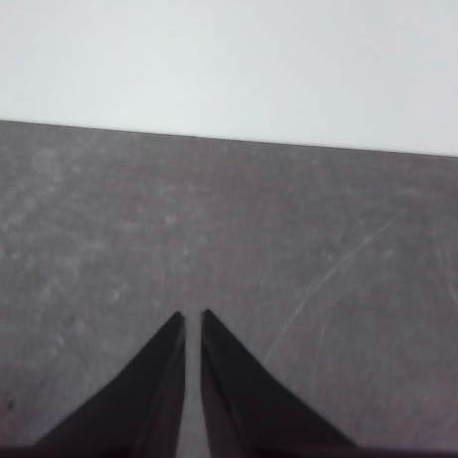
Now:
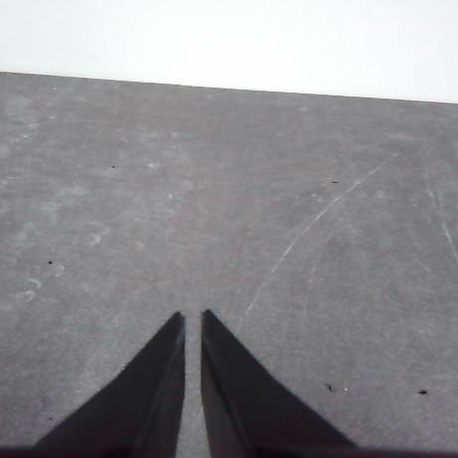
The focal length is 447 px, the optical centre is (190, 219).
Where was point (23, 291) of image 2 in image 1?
[47, 348]
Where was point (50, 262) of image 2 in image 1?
[72, 319]
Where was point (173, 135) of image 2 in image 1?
[189, 189]
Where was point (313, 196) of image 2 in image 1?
[323, 253]
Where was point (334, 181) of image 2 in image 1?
[344, 238]
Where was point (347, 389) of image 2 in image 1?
hidden
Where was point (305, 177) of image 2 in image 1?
[316, 233]
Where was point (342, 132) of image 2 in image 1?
[352, 187]
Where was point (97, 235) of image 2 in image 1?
[117, 292]
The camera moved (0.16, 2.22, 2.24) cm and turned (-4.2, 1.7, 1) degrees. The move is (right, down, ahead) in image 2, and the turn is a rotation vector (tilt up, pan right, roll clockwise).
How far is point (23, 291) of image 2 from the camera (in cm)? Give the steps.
Same point in image 1: (47, 348)
Lens distortion: small
With the camera's turn undone = (47, 348) rotated by (4.2, -1.7, -1) degrees = (37, 317)
Shift in y = 317 − 291 = 26 px
Pixels from centre = 317 − 219 = 98 px
Depth = (focal length × move down − pixels from centre × move ahead) ÷ shift = (447 × 2.22 − 98 × 2.24) ÷ 26 = (992.34 − 219.52) ÷ 26 = 772.82 ÷ 26 = 29.7 cm
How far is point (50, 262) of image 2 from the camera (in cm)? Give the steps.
Same point in image 1: (72, 319)
Lens distortion: small
With the camera's turn undone = (72, 319) rotated by (4.2, -1.7, -1) degrees = (61, 288)
Shift in y = 288 − 262 = 26 px
Pixels from centre = 288 − 219 = 69 px
Depth = (focal length × move down − pixels from centre × move ahead) ÷ shift = (447 × 2.22 − 69 × 2.24) ÷ 26 = (992.34 − 154.56) ÷ 26 = 837.78 ÷ 26 = 32.2 cm
